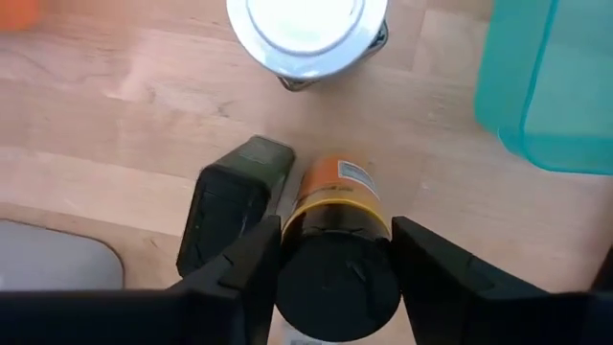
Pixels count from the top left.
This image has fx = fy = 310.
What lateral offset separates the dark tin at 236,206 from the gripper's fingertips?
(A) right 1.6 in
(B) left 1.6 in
(B)
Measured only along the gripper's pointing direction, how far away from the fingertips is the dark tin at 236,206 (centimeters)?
1.9 cm
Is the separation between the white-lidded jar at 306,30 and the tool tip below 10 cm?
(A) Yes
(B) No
(A)
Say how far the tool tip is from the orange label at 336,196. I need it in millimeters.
10 mm
